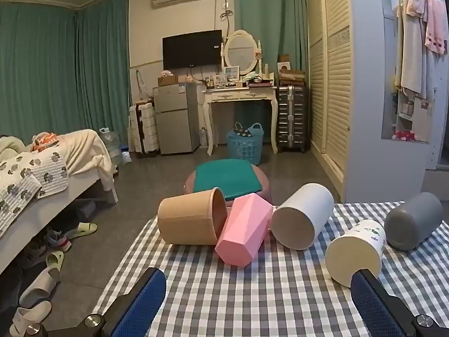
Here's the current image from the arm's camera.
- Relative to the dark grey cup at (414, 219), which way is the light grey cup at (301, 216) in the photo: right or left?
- left
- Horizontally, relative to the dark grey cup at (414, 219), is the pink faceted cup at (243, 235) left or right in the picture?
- left
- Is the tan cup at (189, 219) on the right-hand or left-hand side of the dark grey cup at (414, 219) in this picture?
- left
